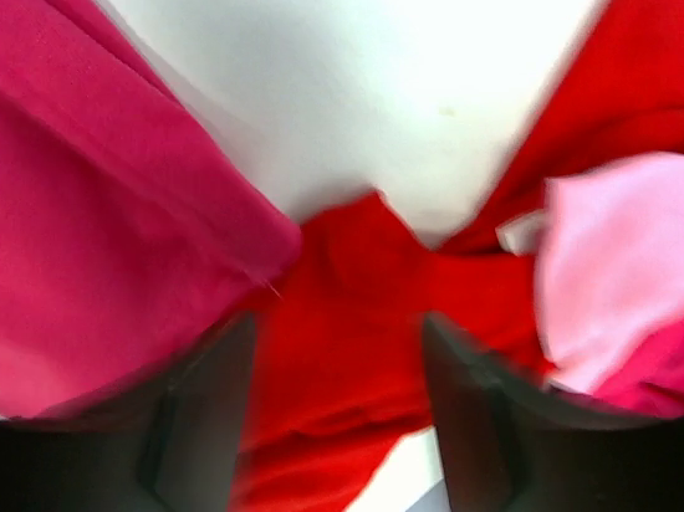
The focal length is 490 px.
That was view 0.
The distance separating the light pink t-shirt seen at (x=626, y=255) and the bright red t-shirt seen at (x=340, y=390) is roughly 13.1 cm.
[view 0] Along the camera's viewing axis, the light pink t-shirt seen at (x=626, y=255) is 19.4 cm out.
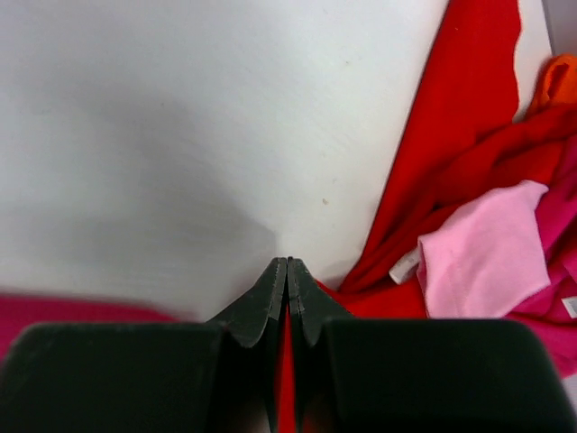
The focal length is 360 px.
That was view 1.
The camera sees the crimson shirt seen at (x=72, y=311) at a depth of 11.9 cm.
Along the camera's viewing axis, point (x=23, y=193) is 9.6 cm out.
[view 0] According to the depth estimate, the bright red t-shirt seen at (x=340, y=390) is 21.8 cm from the camera.
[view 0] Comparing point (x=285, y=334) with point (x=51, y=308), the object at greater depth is point (x=285, y=334).
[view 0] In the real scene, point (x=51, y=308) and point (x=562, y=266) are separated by 19.4 cm, point to point.
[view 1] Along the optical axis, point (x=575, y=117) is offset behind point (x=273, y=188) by 9.0 cm.
